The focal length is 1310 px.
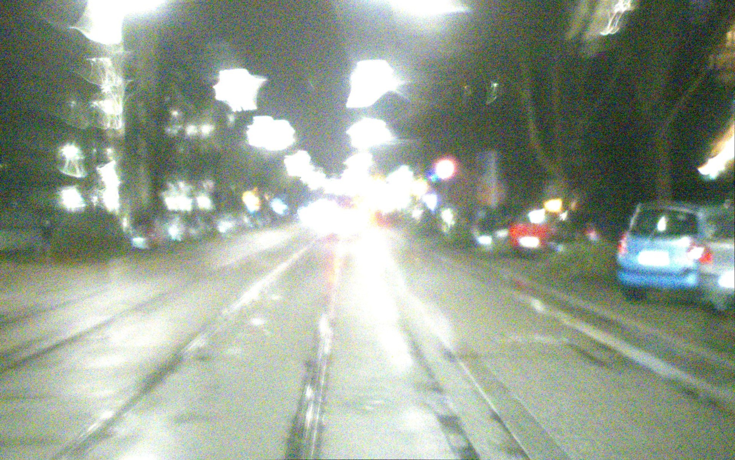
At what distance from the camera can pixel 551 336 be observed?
1547 cm

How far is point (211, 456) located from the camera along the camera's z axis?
823 cm

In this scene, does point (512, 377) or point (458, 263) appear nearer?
point (512, 377)

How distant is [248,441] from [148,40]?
45.6 metres

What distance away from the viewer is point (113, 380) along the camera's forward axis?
468 inches

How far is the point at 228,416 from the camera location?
31.8 ft

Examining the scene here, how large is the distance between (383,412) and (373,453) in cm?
162

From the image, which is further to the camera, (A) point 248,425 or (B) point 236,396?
(B) point 236,396

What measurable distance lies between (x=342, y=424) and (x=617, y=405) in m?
2.35

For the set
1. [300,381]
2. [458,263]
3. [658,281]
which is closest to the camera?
[300,381]

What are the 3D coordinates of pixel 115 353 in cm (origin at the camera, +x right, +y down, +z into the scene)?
(-269, 137, 1414)

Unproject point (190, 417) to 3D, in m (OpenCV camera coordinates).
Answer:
(-1.27, 1.39, 9.54)

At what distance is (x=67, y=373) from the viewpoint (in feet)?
41.0

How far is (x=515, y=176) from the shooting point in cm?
5793

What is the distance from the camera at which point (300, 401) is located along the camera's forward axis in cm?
1018

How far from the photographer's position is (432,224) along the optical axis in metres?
55.5

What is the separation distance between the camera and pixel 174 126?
62.2 metres

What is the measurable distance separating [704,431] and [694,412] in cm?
75

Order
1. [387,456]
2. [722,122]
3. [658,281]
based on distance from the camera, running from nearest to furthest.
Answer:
[387,456]
[658,281]
[722,122]

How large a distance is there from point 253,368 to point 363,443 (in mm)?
4023

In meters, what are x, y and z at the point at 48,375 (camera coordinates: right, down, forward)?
(-2.97, 1.39, 12.28)

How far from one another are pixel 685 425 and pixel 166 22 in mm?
45351

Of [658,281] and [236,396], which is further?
[658,281]
